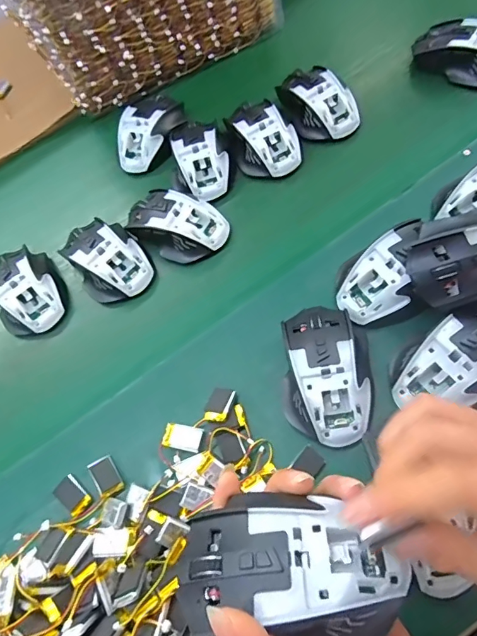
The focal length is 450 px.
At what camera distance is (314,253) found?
46.2cm

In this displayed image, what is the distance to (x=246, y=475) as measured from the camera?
0.361 meters

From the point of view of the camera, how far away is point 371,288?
39.7 cm

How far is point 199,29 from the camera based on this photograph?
0.592 m

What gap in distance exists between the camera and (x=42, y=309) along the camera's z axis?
0.475 meters

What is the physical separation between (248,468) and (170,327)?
17.0 cm

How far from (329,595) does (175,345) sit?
11.32 inches

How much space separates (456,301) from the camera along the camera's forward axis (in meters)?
0.357

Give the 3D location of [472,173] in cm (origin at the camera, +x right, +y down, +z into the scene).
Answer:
(21.3, -13.2, 41.1)

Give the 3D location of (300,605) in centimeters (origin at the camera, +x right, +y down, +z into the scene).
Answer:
(2.8, 13.0, 20.4)

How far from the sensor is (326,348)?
14.23 inches

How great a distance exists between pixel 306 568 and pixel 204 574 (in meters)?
0.052

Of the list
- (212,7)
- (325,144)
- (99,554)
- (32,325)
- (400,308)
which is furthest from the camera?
(212,7)

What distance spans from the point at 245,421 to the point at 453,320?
187 millimetres

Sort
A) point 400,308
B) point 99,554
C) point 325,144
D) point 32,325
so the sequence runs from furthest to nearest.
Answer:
1. point 325,144
2. point 32,325
3. point 400,308
4. point 99,554

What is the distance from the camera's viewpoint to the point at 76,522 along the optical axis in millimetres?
374

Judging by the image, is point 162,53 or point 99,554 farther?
point 162,53

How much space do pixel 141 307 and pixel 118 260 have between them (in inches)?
2.13

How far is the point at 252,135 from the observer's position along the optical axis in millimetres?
500

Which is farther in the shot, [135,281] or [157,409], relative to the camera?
[135,281]

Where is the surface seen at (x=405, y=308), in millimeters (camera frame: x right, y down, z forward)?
(143, -8, 386)

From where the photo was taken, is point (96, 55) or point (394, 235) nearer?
point (394, 235)

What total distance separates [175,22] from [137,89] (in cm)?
9.8
